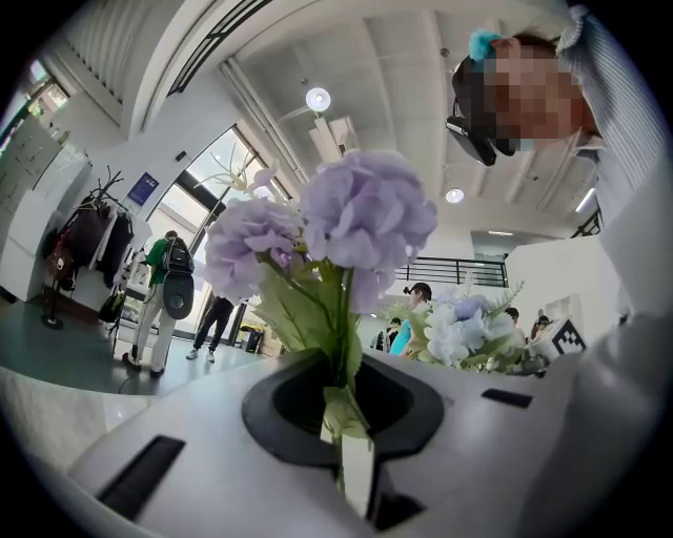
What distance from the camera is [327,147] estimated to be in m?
3.597

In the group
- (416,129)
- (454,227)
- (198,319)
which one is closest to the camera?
(198,319)

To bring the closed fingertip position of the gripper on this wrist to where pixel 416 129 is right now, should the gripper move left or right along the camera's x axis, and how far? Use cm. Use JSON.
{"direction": "right", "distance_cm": 229.4}

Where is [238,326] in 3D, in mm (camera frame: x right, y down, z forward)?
(-2280, 1354, 3281)

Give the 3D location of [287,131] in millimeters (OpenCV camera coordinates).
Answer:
(-1303, -3734, 3451)

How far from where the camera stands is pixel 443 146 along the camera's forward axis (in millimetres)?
3432

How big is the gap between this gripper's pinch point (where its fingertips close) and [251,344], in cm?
414.9

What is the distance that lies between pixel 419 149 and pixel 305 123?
3.427 m

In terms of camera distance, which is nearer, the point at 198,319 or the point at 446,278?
the point at 198,319

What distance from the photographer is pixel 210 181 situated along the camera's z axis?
96.75 inches

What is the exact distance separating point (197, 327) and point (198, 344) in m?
0.907

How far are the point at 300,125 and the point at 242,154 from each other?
6.243ft

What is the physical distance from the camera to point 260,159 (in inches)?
138.12

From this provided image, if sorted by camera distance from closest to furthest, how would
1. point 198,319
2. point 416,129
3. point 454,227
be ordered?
point 198,319 < point 416,129 < point 454,227

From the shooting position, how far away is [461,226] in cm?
478.2

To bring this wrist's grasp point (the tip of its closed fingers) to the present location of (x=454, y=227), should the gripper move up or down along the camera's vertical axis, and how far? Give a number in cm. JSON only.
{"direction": "up", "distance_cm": 153.5}

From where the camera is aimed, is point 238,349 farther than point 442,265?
No

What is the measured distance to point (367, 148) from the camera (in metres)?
4.258

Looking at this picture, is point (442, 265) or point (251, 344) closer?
point (251, 344)

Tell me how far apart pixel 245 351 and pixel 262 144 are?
4957mm

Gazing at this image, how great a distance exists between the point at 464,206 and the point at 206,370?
8.251 meters

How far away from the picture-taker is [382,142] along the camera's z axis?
3.928 metres

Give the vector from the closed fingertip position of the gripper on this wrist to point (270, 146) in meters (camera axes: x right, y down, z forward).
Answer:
(-1.645, -3.152, 3.178)

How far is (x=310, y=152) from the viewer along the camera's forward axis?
441.6 centimetres

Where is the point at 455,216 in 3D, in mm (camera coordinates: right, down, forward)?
(4417, -1905, 4895)

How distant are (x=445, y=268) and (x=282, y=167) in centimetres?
566.0

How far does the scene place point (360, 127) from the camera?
12.088 ft
